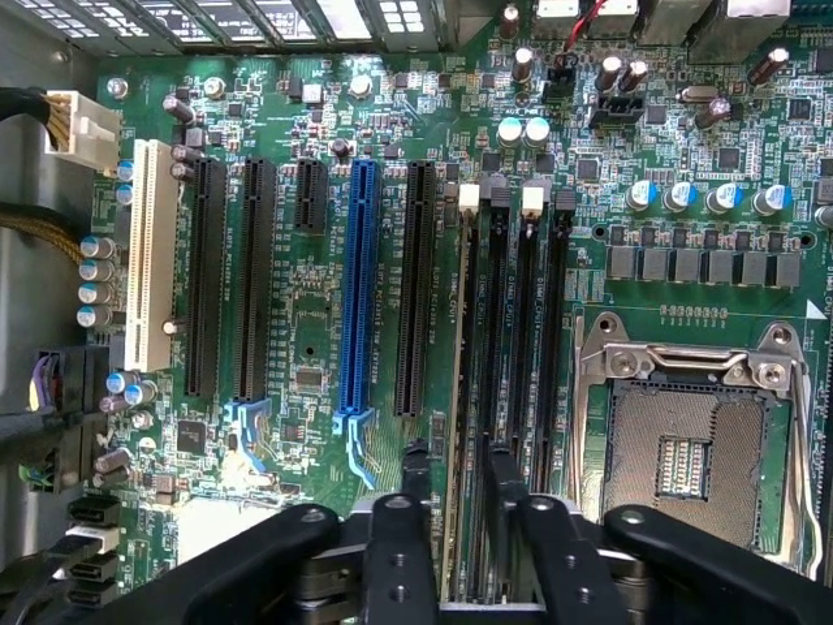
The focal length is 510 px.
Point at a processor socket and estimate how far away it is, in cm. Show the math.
Position in the image: (698, 449)
Edges: (570, 436), (808, 450)
Apparent size = sqrt((808 - 570)**2 + (450 - 436)**2) = 238 px
Actual size ~ 7.6 cm
Depth = focal length * actual size / apparent size = 510 * 7.6 / 238 = 16.3 cm
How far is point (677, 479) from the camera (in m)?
0.175
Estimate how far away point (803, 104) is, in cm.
16.8
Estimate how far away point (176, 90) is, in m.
0.201
